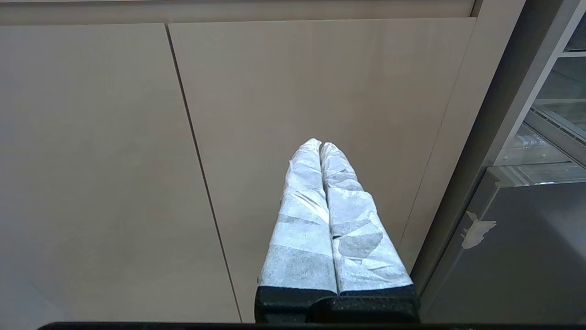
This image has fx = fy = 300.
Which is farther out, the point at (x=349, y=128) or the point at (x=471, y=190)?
The point at (x=471, y=190)
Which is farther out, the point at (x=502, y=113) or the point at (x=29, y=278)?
The point at (x=29, y=278)
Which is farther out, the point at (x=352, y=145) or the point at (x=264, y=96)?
The point at (x=352, y=145)
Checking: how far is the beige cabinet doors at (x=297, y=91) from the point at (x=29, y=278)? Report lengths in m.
0.748 metres
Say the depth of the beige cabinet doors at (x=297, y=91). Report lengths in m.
0.423 metres
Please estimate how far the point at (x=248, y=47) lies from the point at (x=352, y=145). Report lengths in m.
0.224 metres
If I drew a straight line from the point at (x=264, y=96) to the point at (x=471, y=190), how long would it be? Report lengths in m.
0.435 metres
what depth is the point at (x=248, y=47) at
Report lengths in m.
0.379 metres
